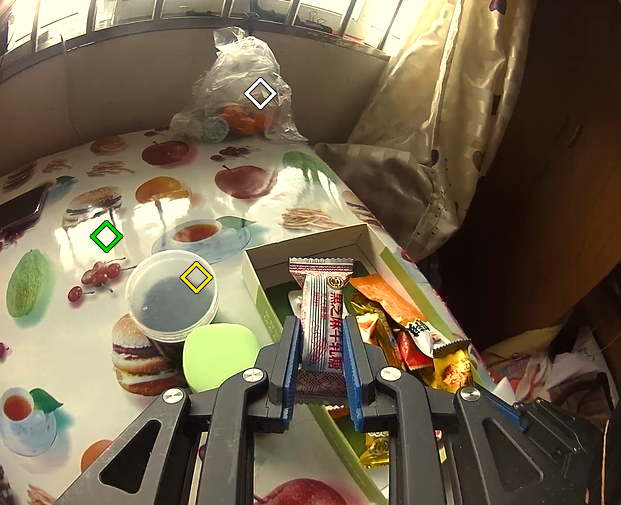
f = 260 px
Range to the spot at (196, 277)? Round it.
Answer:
7 in.
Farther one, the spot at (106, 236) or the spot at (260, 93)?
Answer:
The spot at (260, 93).
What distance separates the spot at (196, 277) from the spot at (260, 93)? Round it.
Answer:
13 in.
